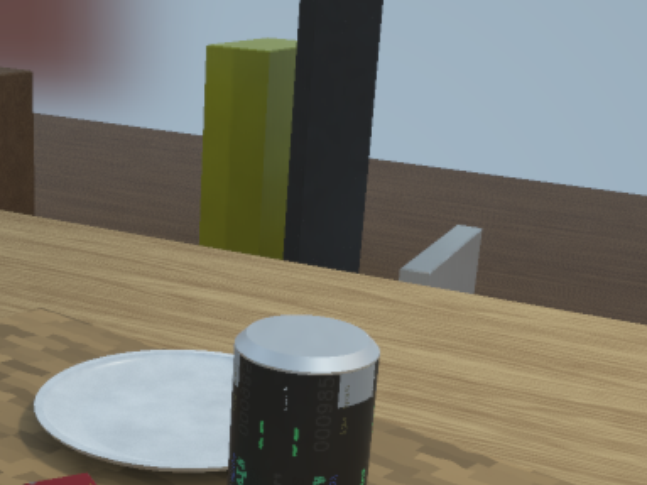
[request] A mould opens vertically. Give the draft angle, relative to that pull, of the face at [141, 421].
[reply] 90 deg
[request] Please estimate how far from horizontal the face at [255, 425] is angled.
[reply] 90 deg
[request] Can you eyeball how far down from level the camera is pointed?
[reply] 15 deg
